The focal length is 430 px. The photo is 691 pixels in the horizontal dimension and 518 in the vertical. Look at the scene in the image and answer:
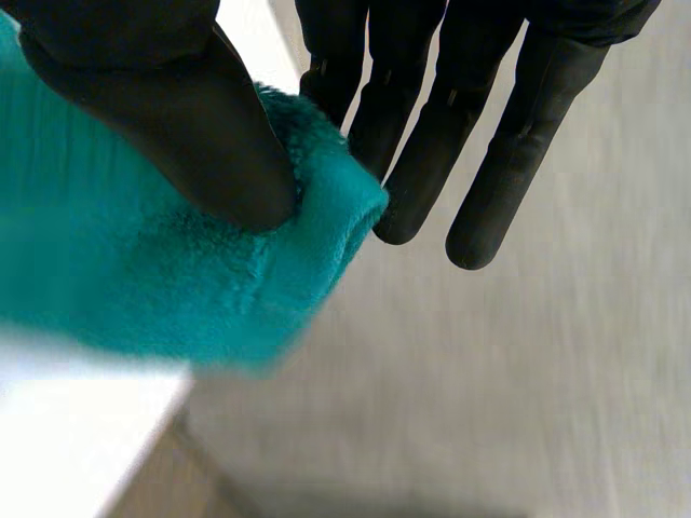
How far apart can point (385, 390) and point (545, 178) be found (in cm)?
48.8

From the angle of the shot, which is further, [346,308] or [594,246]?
[346,308]

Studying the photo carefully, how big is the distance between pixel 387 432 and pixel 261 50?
74.5 centimetres

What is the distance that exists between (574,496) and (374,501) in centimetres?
42.7

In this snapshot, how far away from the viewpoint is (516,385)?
2.444ft

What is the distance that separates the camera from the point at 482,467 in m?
0.840

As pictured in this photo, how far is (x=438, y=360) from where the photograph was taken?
0.768 meters

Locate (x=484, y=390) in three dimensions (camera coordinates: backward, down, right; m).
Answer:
(-0.769, 0.244, 0.258)

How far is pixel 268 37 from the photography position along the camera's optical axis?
54.4 centimetres

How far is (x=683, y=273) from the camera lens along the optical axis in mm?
585

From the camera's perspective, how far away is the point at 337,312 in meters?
0.775

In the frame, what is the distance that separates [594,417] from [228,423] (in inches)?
30.41

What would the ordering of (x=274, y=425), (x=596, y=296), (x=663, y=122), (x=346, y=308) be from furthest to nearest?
(x=274, y=425), (x=346, y=308), (x=596, y=296), (x=663, y=122)

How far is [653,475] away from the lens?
72.9 cm

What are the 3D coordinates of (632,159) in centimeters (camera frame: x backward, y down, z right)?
(-53.9, -12.3, 37.1)

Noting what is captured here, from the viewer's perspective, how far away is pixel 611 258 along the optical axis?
60.2cm

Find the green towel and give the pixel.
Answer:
(163, 281)

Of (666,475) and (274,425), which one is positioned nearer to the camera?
(666,475)
